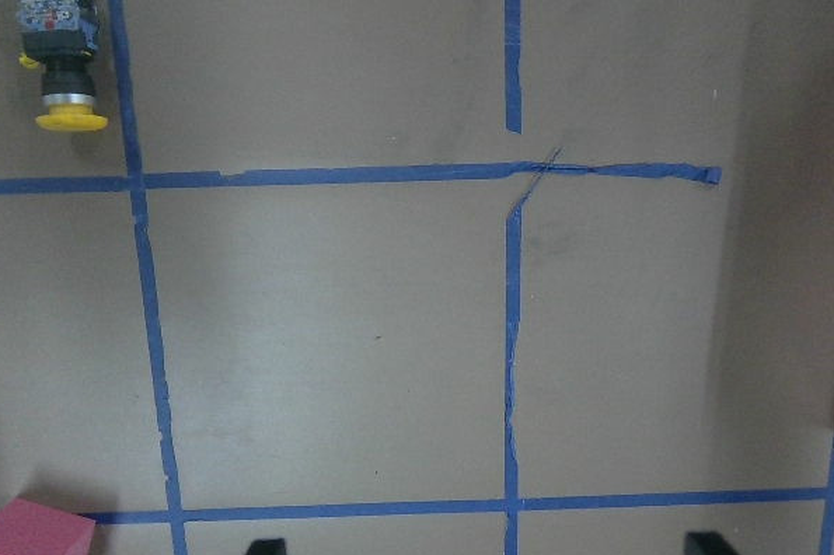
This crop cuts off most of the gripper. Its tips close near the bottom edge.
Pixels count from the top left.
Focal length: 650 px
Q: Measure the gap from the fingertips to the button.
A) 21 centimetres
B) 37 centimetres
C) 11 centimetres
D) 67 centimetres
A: B
